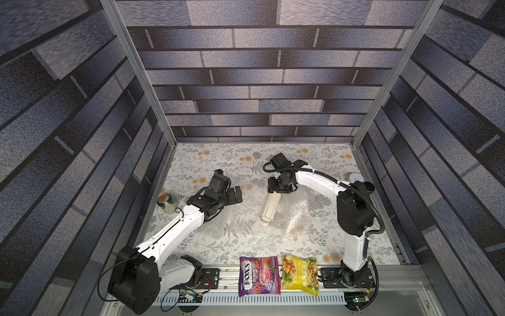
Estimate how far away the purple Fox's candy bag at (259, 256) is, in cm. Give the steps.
Opposite edges: (239, 257), (279, 256)
Real size ≈ 16.5 cm
Size in pixels = sqrt((279 - 239)^2 + (257 - 256)^2) = 40 px
Focal length ≈ 190 px
Distance = focal length * real size / size in pixels = 190 * 16.5 / 40 = 78.4 cm
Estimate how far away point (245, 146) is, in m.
1.223
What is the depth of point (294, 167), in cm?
68.7
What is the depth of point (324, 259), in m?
0.805
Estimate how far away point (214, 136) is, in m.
1.243
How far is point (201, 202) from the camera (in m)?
0.590
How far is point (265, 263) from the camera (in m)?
0.769
